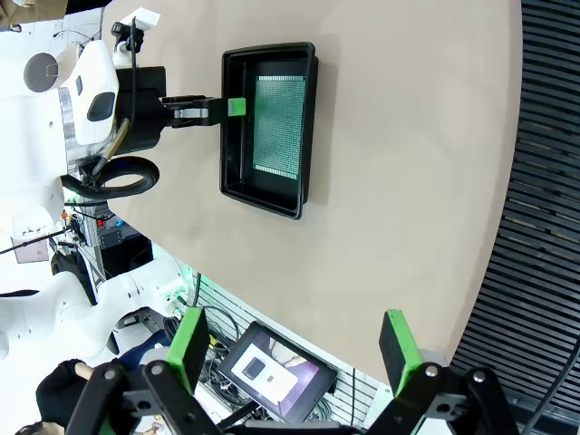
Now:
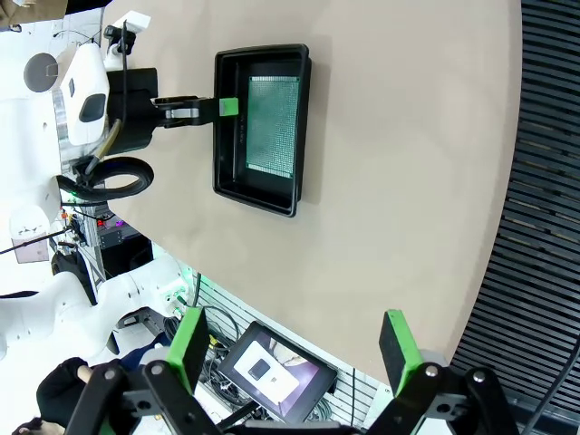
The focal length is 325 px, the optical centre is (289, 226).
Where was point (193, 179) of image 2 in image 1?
[194, 179]
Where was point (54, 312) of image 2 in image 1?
[55, 311]
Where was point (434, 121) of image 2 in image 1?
[435, 122]
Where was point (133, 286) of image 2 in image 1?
[133, 286]
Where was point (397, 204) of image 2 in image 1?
[397, 204]
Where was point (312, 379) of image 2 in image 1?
[312, 379]
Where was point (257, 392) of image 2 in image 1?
[257, 392]
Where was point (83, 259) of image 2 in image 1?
[83, 259]
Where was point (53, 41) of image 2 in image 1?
[53, 41]
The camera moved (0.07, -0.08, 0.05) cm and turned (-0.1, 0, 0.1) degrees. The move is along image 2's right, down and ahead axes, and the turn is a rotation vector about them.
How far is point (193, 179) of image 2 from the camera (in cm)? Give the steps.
In image 1: (194, 179)
Lens distortion: small
Corrected for the turn = (194, 179) rotated by (0.1, 0, -0.1) degrees = (194, 179)
Parallax in x = 194 - 193 = 1 px, too small to triangulate
Depth by eye ≈ 51.9 cm
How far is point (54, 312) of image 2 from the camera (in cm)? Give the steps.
In image 1: (55, 311)
Lens distortion: too large to triangulate
Depth by eye ≈ 64.8 cm
